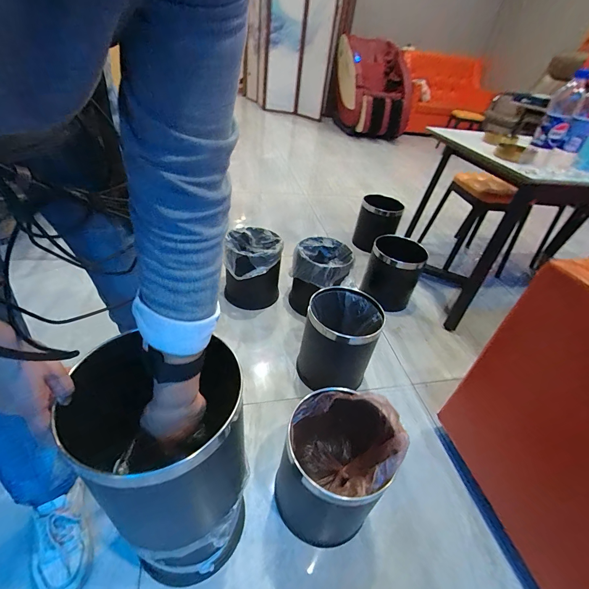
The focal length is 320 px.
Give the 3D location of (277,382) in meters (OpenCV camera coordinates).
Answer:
(-0.055, 0.284, 1.018)

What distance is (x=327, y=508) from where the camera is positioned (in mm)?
750

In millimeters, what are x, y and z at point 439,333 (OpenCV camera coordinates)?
(595, 159, 1299)

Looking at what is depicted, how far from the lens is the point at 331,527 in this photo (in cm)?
72.3

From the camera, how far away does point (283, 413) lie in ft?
3.03

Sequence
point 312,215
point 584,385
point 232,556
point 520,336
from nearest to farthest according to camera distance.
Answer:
point 232,556
point 584,385
point 520,336
point 312,215

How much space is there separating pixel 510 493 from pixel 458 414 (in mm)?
276

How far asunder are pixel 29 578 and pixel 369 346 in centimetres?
86.3

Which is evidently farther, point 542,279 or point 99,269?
point 542,279

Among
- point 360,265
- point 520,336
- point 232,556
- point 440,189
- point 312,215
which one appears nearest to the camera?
point 232,556

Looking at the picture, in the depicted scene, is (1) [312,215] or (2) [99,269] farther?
(1) [312,215]

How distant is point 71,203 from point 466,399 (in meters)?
1.31

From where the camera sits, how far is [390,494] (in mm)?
772

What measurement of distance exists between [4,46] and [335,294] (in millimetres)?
922

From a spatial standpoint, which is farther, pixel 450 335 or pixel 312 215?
pixel 312 215

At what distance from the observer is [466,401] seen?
1.18 m

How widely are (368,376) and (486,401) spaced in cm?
41.7

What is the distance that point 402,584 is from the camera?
0.65 meters

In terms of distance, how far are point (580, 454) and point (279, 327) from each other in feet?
3.07

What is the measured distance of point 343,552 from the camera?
2.271ft

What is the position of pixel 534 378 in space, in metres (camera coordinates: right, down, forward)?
(0.663, 0.233, 0.875)

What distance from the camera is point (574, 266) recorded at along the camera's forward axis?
0.57 metres

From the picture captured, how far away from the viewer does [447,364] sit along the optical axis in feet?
3.83
